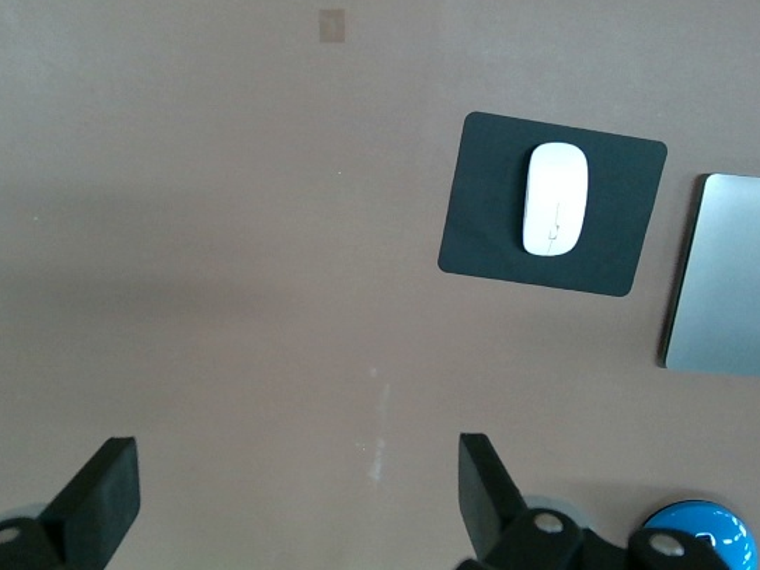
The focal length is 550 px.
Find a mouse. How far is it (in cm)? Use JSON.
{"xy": [553, 198], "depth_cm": 52.4}
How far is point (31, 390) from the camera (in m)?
0.578
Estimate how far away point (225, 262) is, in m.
0.553
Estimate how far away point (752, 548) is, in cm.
62.7
